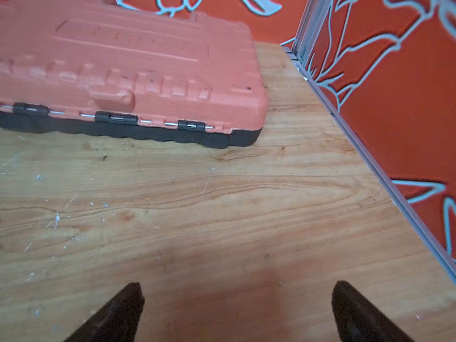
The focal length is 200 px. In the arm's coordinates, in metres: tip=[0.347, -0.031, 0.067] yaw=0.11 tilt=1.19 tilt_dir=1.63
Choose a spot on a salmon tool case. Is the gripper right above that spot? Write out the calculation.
Salmon tool case: pixel (91, 67)
Spot straight below the gripper: (227, 314)
Offset right in the image ≈ -0.128 m
Offset up in the image ≈ 0.151 m
Image right, in the arm's axes = (cos(yaw), sin(yaw)) = (cos(0.11), sin(0.11)) = (0.994, 0.110)
Image up, in the arm's axes = (-sin(yaw), cos(yaw)) = (-0.110, 0.994)
Move = offset right · image right + offset up · image up = -0.128 · (0.994, 0.110) + 0.151 · (-0.110, 0.994) = (-0.144, 0.136) m
Target = tip + move = (0.347, -0.031) + (-0.144, 0.136) = (0.203, 0.105) m
Distance to move = √((-0.144)² + 0.136²) = 0.198 m
Lined up (within 0.02 m)? 0.198 ≥ 0.02, so no
